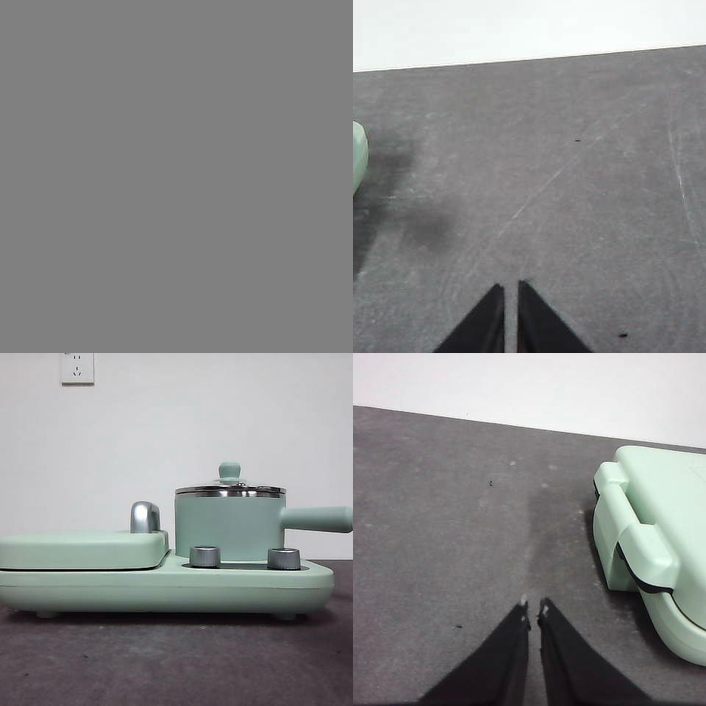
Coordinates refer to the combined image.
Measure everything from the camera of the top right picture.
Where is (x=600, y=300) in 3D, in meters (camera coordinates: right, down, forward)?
(0.044, 0.077, 0.270)

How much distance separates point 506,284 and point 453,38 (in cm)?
49.8

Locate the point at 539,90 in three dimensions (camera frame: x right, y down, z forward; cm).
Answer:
(1.3, -11.4, 58.2)

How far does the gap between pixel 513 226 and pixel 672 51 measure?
491 millimetres

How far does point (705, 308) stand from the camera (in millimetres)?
262

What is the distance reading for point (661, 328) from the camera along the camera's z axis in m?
0.251

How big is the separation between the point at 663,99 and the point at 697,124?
74mm

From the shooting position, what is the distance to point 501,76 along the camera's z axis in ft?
2.099

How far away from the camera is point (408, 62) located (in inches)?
27.35

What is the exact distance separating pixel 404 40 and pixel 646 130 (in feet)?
1.357

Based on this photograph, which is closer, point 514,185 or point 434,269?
point 434,269

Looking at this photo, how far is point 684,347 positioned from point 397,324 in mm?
166

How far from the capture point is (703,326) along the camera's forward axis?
25.2 cm

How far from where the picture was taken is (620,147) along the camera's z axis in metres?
0.439

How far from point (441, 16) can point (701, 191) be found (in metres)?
0.477

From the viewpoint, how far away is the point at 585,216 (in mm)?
345

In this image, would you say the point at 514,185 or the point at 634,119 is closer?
the point at 514,185

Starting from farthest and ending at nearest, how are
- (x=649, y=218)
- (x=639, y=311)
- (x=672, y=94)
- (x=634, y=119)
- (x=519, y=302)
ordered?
(x=672, y=94), (x=634, y=119), (x=649, y=218), (x=639, y=311), (x=519, y=302)

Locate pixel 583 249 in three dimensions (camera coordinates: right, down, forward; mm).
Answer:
(39, 53, 311)

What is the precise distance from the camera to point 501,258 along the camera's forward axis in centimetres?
30.6

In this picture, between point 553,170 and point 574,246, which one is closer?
point 574,246

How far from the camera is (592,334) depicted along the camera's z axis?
0.816ft

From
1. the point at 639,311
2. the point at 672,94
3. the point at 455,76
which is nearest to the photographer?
the point at 639,311
